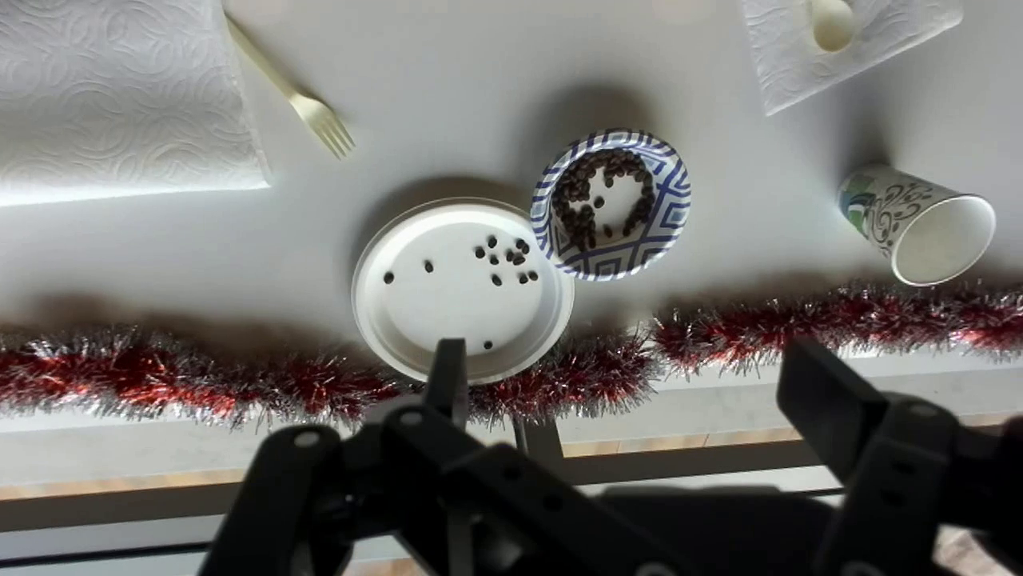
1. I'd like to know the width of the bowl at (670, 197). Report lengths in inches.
Something like 5.8 in.
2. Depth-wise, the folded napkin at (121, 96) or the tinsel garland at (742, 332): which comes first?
Pretty sure it's the folded napkin.
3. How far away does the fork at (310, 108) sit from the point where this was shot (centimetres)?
49.1 cm from the camera.
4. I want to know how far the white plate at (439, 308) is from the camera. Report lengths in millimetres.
Close to 616 mm.
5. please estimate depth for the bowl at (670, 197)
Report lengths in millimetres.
That's 555 mm.
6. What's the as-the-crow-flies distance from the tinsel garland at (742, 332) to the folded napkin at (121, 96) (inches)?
Somewhere around 24.7 in.
